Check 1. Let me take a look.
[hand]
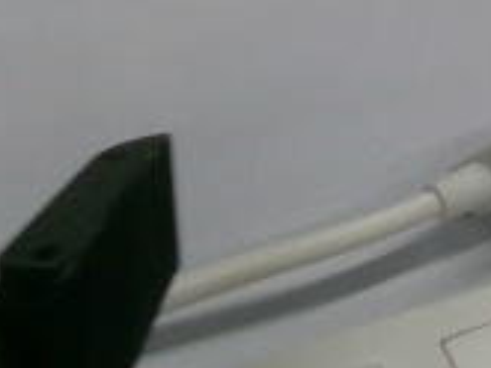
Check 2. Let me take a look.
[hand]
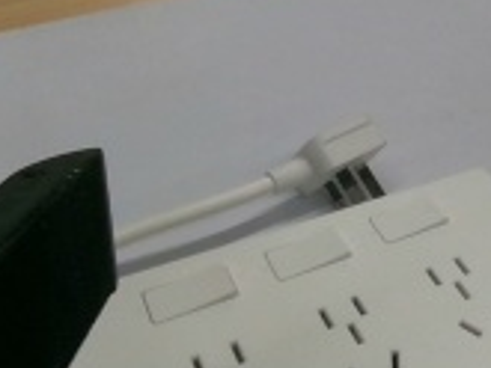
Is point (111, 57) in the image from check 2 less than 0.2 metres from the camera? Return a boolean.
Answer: false
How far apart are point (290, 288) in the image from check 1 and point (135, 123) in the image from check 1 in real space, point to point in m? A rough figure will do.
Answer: roughly 0.07 metres
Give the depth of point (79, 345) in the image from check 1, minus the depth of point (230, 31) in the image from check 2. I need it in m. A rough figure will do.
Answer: -0.31 metres
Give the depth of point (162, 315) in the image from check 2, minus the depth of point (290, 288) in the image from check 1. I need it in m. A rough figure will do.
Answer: 0.05 metres
